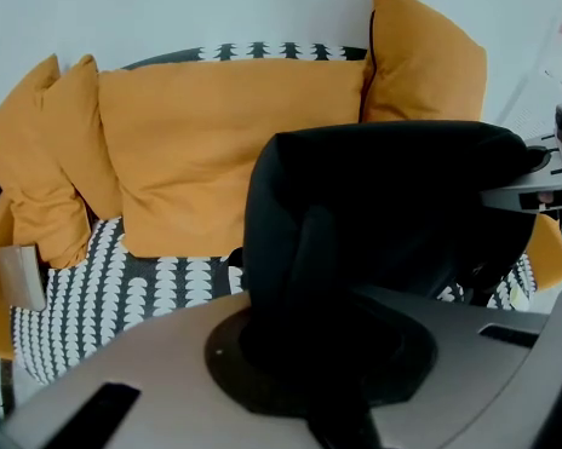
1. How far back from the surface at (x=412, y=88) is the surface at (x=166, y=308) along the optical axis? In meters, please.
0.086 meters
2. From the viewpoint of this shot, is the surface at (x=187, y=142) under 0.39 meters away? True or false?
True
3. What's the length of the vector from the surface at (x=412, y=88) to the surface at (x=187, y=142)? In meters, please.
0.390 meters
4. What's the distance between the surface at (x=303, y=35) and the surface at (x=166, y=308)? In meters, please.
0.589 meters
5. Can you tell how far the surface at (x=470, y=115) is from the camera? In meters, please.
0.220 meters
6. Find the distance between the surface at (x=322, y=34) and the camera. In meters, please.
0.252 meters
